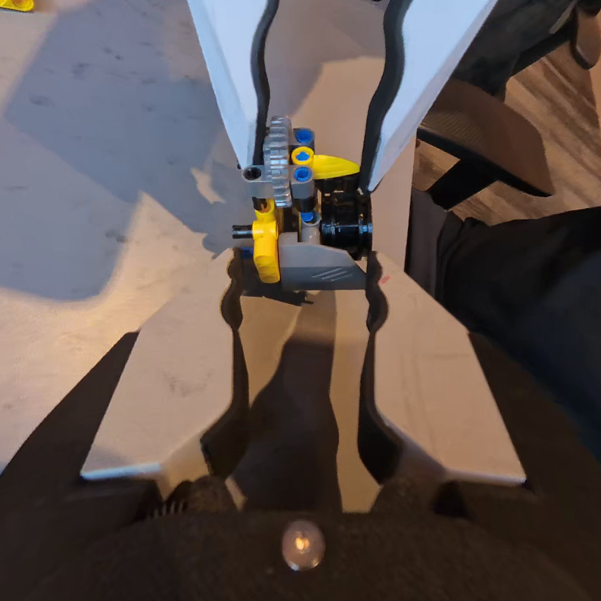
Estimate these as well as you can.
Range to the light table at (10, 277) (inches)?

Approximately 4.6 in.

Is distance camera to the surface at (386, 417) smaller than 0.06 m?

no

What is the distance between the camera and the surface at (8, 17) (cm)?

Approximately 13.4 cm.

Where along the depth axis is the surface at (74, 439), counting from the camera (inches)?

It's roughly 2.7 in from the lens.

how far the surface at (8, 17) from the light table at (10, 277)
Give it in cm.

My estimate is 10.1 cm.

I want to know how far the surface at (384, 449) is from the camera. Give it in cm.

Roughly 7.1 cm from the viewpoint.

